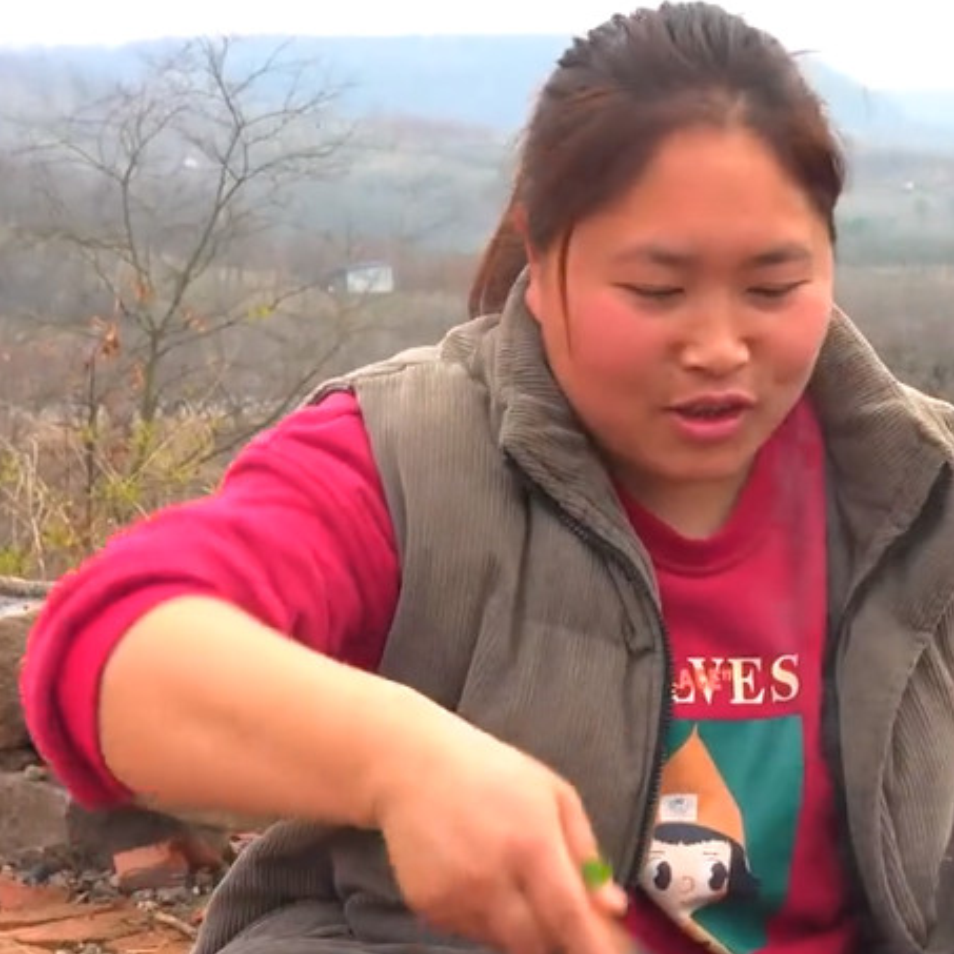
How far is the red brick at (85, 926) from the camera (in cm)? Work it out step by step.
Edge pixels: (16, 940), (144, 915)
Physical span ~ 23.4 cm
Span in the image = sqrt((144 - 16)**2 + (940 - 915)**2) = 130 px
Focal length ~ 1830 px
Distance = focal length * physical span / span in the image = 1830 * 23.4 / 130 = 329.4 cm
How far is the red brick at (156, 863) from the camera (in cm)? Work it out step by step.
Edge pixels: (112, 876), (190, 863)
Physical span ~ 14.8 cm
Span in the image = sqrt((190 - 112)**2 + (876 - 863)**2) = 79 px
Distance = focal length * physical span / span in the image = 1830 * 14.8 / 79 = 342.8 cm
